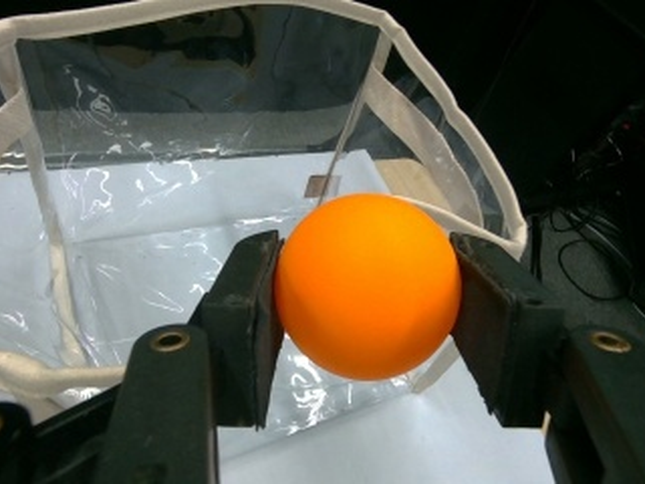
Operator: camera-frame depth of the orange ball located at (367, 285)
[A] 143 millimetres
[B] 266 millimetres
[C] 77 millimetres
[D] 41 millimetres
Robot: C
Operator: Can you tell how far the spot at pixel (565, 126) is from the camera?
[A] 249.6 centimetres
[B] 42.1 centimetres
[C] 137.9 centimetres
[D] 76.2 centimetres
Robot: C
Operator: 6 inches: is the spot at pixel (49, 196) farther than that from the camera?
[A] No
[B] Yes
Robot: B
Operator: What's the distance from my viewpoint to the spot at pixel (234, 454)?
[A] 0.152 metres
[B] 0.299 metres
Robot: B
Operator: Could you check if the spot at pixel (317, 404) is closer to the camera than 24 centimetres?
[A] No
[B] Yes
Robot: A
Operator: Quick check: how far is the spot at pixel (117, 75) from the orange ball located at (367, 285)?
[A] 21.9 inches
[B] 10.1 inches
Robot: B
